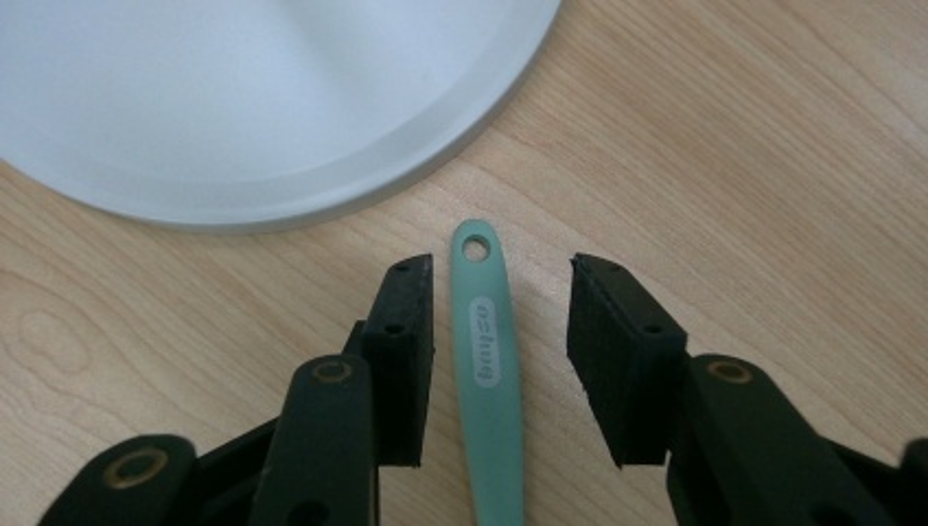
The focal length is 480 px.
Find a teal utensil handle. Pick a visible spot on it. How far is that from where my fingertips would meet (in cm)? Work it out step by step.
Where the fingertips would meet: pixel (500, 299), depth ≈ 11.2 cm
Teal utensil handle: pixel (482, 303), depth ≈ 13.3 cm
Ahead = object depth - fingertip depth = 13.3 - 11.2 = 2.1 cm
Right of the fingertips ≈ -0.3 cm
Down from the fingertips ≈ 0.3 cm
Straight-line distance = √(ahead² + right² + down²) = √(2.1² + (-0.3)² + 0.3²) = 2.1 cm
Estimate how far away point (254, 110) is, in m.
0.136
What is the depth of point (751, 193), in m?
0.144
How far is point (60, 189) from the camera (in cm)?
13.4
